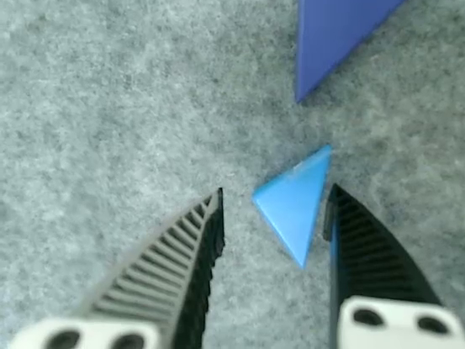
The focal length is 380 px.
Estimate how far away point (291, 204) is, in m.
0.140
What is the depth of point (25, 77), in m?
0.139
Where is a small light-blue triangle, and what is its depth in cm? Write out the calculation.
Location: (295, 202)
Edge pixels: (255, 191), (318, 207)
Size in pixels = √((318 - 255)² + (207 - 191)²) = 65 px
Real size ≈ 2.4 cm
Distance from the camera = focal length × real size / size in pixels = 380 × 2.4 / 65 = 14.0 cm
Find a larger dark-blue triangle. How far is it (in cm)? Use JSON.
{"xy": [349, 5], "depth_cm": 12.4}
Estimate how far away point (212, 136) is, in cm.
14.3
